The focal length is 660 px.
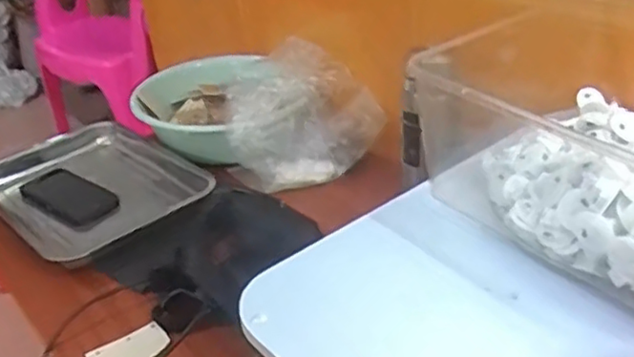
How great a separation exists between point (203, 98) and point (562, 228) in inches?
30.76

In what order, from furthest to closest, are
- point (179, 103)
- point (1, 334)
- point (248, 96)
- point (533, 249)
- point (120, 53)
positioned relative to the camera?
1. point (120, 53)
2. point (1, 334)
3. point (179, 103)
4. point (248, 96)
5. point (533, 249)

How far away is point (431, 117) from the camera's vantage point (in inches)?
33.97

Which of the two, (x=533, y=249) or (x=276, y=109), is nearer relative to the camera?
(x=533, y=249)

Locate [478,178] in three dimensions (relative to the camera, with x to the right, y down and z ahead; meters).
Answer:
(0.157, 0.000, 0.643)

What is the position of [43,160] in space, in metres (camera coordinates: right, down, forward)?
(-0.449, -0.029, 1.086)

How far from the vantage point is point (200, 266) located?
777 mm

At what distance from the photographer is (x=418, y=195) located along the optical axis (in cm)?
63.5

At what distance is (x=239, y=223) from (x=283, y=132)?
0.284 m

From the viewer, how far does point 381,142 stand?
1.062m

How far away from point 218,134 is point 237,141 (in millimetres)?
62

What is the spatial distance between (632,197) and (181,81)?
2.763 ft

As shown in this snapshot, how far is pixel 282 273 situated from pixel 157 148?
690 mm

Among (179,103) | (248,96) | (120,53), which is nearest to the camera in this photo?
(248,96)

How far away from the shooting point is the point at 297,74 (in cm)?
104.2

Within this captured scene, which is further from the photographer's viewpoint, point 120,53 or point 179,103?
point 120,53

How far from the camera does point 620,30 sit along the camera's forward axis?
74.3 cm

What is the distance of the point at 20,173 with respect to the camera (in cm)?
106.7

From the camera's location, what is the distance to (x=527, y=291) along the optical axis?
529mm

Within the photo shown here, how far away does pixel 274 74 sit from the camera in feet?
3.368

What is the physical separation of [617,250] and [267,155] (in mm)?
648

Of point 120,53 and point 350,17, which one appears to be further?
point 120,53

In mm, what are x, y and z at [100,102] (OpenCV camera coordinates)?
(-823, -289, 2520)
